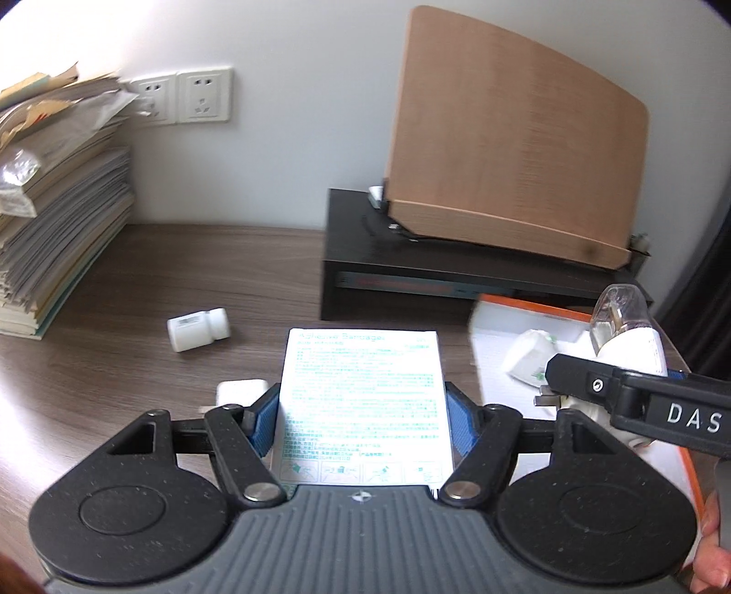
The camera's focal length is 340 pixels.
I need the actual distance from the white pill bottle at (197, 329) to the white adhesive bandage box at (362, 402), not the on-screen one. Give it in mm.
=> 222 mm
Please compare the white adhesive bandage box at (362, 402) and the tray at (539, 312) and say which is nearer to the camera.
=> The white adhesive bandage box
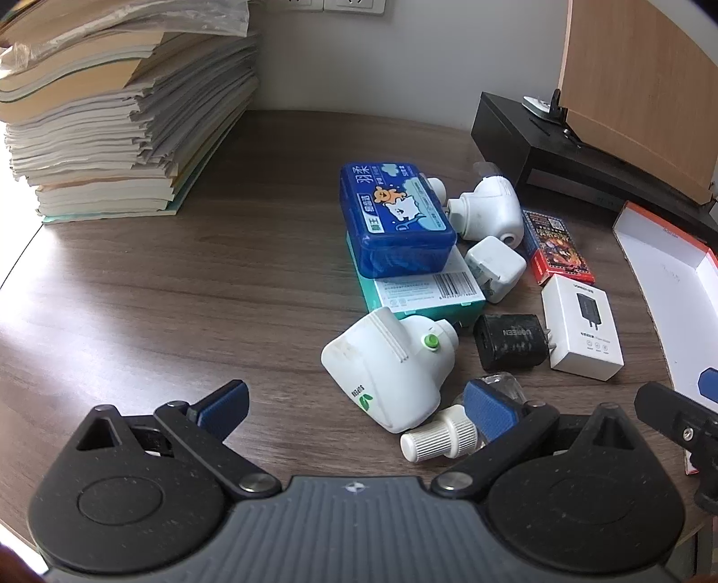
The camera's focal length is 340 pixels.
I need the actual distance from the surface at (271, 128) to the desk at (180, 287), not the on-screen one. Give it in mm.
=> 285 mm
Please compare the white plug at (391, 363) and the small white charger at (494, 267) and say which is nearer to the camera.
=> The white plug
